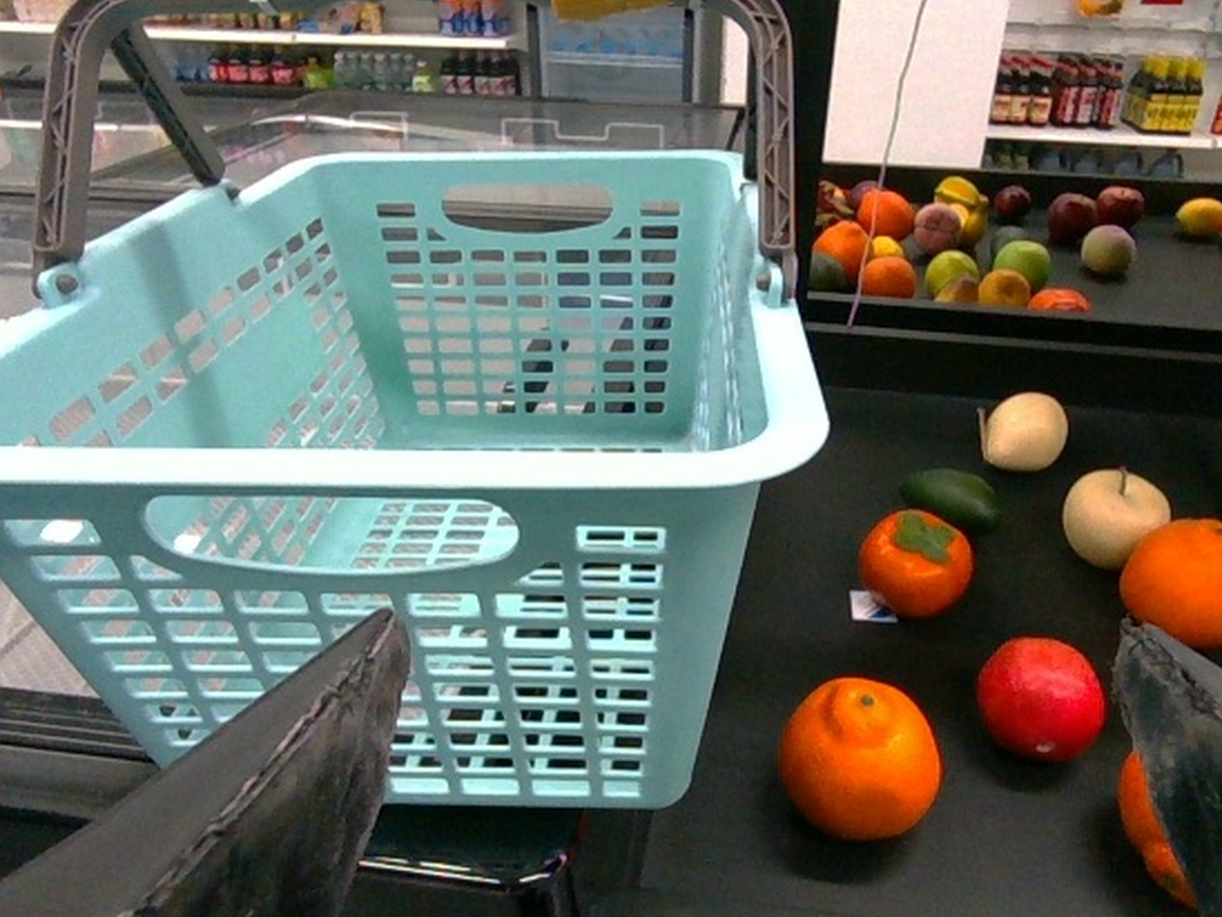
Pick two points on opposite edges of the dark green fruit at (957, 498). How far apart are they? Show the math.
Actual size ≈ 8.2 cm
Edge pixels: (911, 476), (999, 518)
Size in pixels = √((999 − 911)² + (518 − 476)²) = 98 px
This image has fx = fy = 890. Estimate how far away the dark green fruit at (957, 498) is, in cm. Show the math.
Depth = focal length × actual size / size in pixels = 890 × 8.2 / 98 = 74.5 cm
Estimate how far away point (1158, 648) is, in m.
0.095
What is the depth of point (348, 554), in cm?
49.3
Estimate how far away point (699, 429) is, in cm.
56.8
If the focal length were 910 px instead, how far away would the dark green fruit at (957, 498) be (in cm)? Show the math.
Depth = focal length × actual size / size in pixels = 910 × 8.2 / 98 = 76.1 cm
